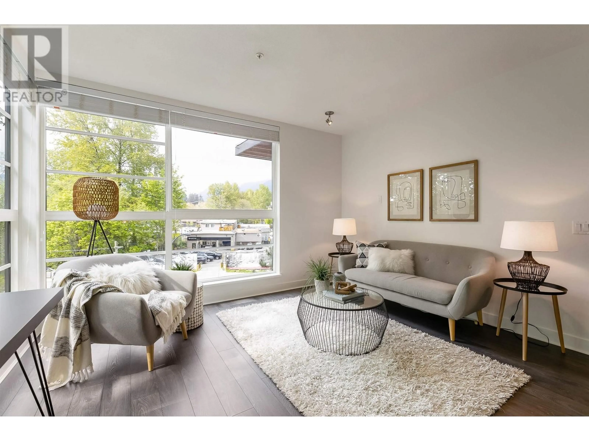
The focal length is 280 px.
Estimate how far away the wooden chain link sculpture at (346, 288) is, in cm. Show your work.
Edge pixels: (334, 285), (356, 286)
True size ≈ 20.3 cm
Size in pixels = √((356 − 334)² + (286 − 285)²) = 22 px
Depth = focal length × true size ÷ size in pixels = 280 × 20.3 ÷ 22 = 258.4 cm
